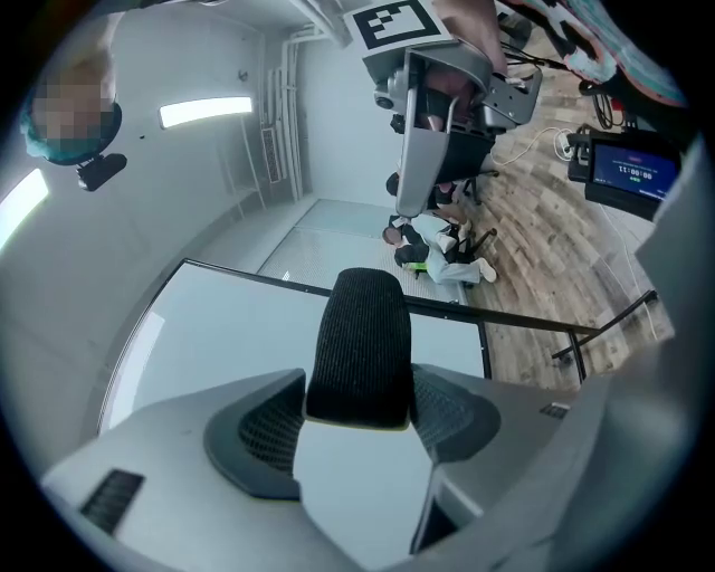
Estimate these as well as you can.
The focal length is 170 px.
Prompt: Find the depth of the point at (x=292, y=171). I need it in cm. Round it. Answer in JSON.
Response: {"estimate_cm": 261}

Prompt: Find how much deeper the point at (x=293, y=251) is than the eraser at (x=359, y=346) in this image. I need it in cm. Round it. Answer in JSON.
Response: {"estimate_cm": 192}

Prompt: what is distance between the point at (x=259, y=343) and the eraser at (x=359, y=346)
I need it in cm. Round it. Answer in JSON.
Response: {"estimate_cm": 27}

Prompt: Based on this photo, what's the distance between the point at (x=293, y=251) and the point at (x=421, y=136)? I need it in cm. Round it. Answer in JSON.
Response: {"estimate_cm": 213}

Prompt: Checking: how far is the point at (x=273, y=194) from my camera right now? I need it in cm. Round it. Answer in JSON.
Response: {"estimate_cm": 289}

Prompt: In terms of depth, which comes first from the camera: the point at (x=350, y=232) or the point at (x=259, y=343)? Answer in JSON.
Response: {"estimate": "point at (x=259, y=343)"}

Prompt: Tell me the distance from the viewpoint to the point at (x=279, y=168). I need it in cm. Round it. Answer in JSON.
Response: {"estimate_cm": 244}

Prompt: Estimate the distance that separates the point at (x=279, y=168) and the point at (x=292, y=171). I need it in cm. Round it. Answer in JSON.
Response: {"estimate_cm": 24}

